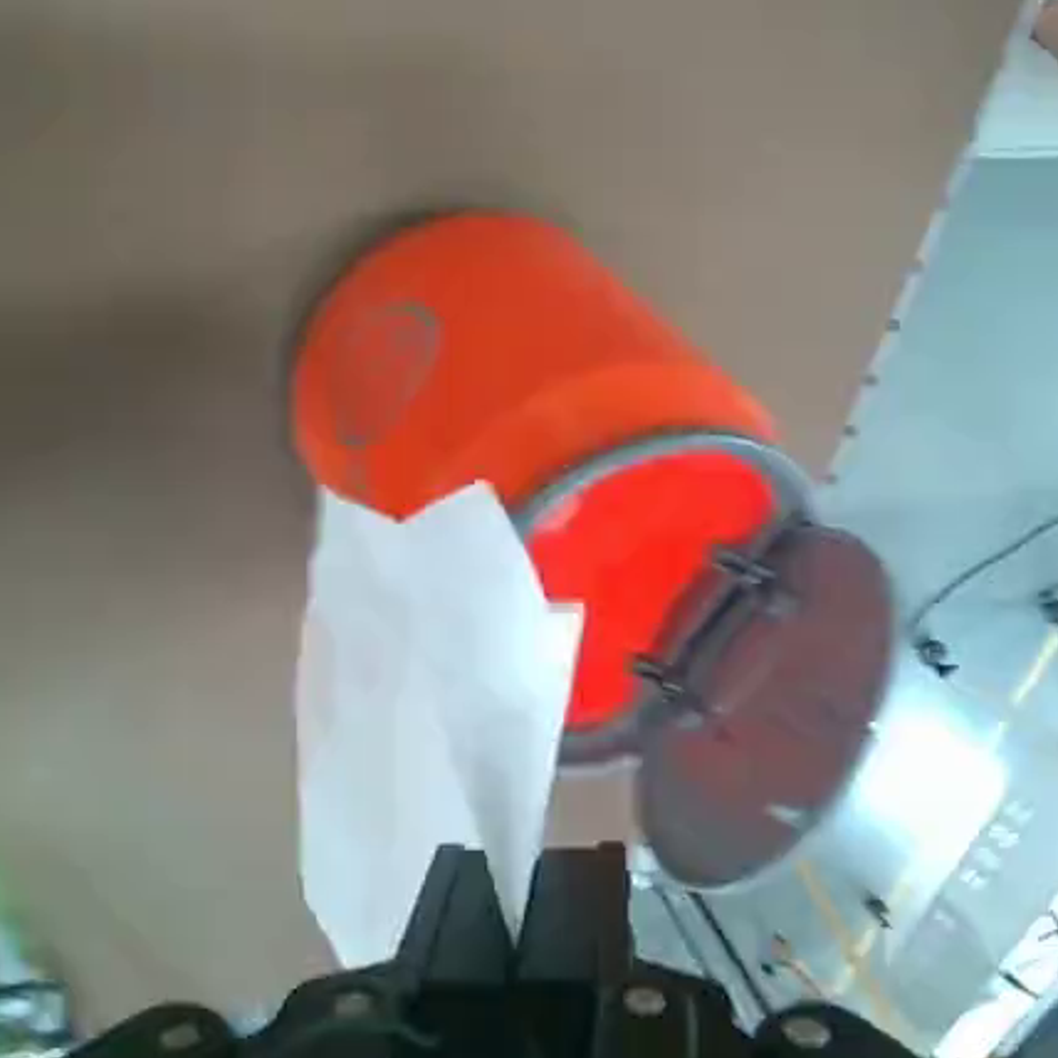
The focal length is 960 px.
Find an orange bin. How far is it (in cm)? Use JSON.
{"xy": [475, 349], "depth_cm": 35.4}
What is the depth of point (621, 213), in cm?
48.5
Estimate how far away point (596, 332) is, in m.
0.35
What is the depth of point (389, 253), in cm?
41.7
